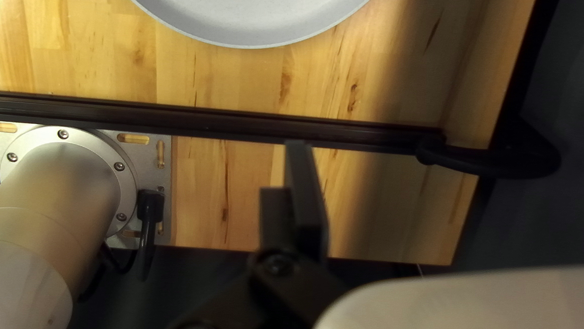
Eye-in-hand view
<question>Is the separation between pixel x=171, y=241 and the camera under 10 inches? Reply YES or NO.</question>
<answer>NO</answer>
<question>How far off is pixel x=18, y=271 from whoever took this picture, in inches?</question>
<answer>12.2 inches</answer>
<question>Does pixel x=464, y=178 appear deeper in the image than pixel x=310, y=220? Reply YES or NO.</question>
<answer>YES</answer>
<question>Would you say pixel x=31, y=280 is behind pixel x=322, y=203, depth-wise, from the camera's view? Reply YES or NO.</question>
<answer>YES</answer>
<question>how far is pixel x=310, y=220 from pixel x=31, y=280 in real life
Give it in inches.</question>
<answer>10.5 inches</answer>
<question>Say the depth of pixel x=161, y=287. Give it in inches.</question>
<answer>22.2 inches</answer>
